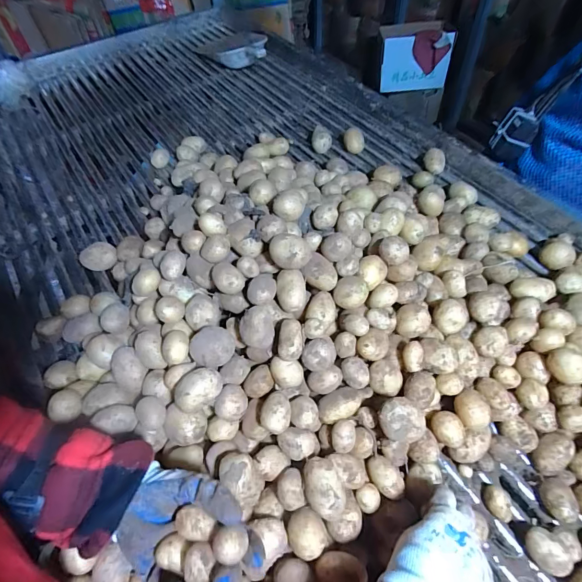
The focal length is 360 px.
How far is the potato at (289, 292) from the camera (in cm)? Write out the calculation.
Endpoints: (295, 270), (296, 315)
Real span ≈ 6.4 cm
Span in the image = √((296 − 295)² + (315 − 270)²) = 45 px
Depth = focal length × real span / span in the image = 360 × 6.4 / 45 = 51.2 cm
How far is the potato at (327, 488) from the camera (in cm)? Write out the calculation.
Endpoints: (311, 458), (336, 518)
Real span ≈ 7.6 cm
Span in the image = √((336 − 311)² + (518 − 458)²) = 65 px
Depth = focal length × real span / span in the image = 360 × 7.6 / 65 = 42.1 cm
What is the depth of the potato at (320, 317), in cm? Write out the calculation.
Endpoints: (320, 291), (320, 337)
Real span ≈ 6.3 cm
Span in the image = 337 − 291 = 46 px
Depth = focal length × real span / span in the image = 360 × 6.3 / 46 = 49.3 cm
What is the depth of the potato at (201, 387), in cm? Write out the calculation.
Endpoints: (174, 389), (222, 389)
Real span ≈ 6.0 cm
Span in the image = 222 − 174 = 48 px
Depth = focal length × real span / span in the image = 360 × 6.0 / 48 = 45.0 cm
